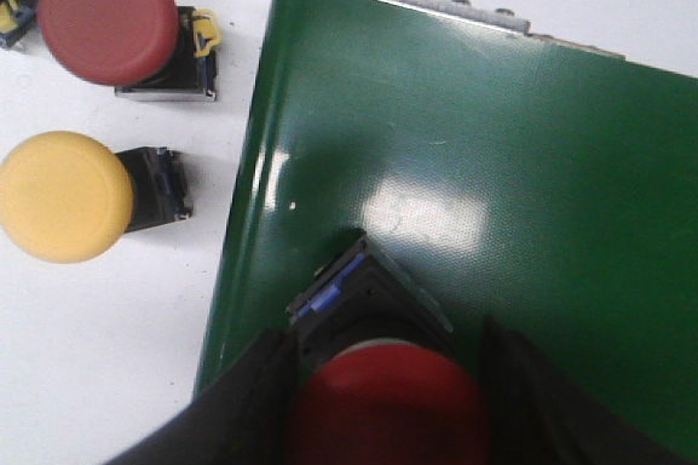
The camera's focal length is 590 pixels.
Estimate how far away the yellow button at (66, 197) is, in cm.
16.8
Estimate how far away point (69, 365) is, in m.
0.248
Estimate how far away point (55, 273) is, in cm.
24.5
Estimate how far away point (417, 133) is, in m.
0.184
